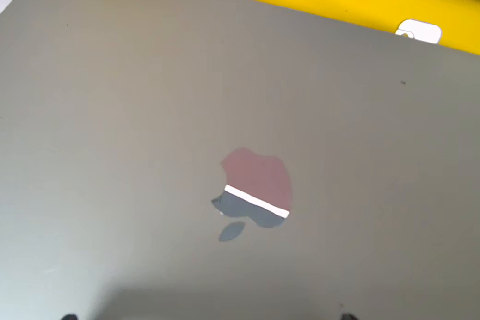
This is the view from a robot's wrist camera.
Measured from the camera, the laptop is 12 centimeters away.
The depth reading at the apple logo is 12 centimeters.
